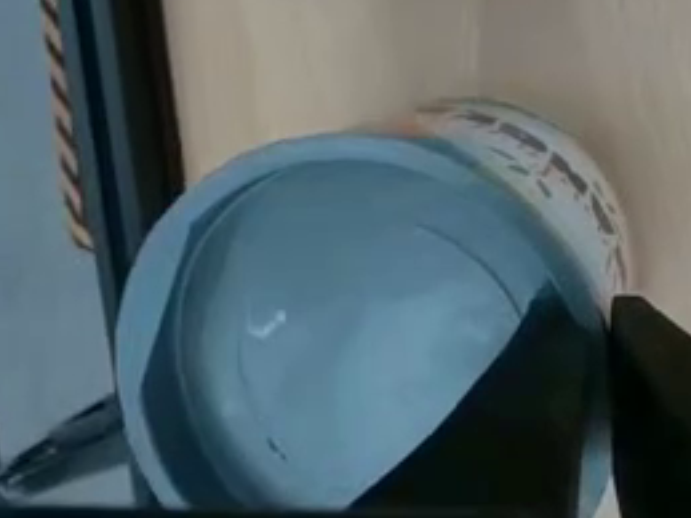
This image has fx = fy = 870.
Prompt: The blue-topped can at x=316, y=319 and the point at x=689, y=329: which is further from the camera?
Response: The point at x=689, y=329

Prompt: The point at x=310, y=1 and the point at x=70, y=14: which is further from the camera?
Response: The point at x=70, y=14

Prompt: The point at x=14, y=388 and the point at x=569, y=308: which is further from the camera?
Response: The point at x=14, y=388

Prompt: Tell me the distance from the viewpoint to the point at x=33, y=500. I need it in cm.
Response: 28.7 cm

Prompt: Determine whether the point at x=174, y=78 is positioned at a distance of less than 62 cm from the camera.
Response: Yes

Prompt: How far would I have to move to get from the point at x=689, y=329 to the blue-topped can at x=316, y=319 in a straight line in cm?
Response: 7.9 cm

